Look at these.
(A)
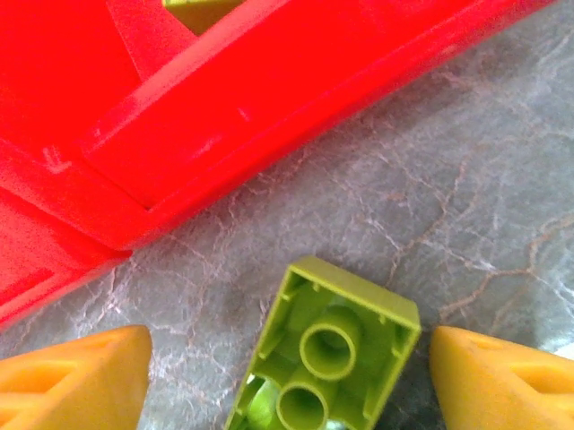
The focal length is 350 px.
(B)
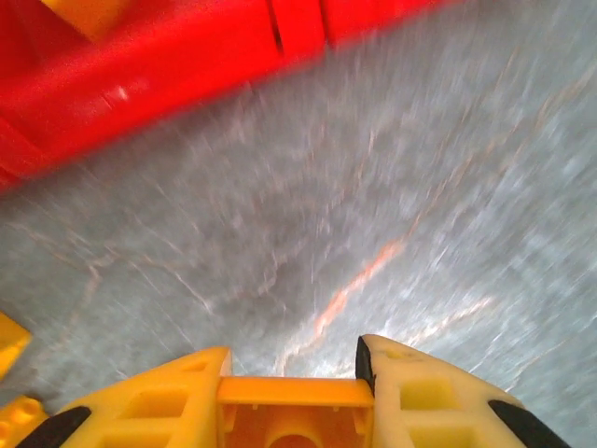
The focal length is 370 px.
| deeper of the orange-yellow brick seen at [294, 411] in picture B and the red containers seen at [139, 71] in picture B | the red containers |
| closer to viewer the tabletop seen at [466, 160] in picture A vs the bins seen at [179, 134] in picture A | the bins |
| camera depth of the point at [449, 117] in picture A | 3.6 inches |
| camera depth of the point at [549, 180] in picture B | 6.3 inches |
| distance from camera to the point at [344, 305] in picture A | 3.6 inches |
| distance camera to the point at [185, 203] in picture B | 6.3 inches |
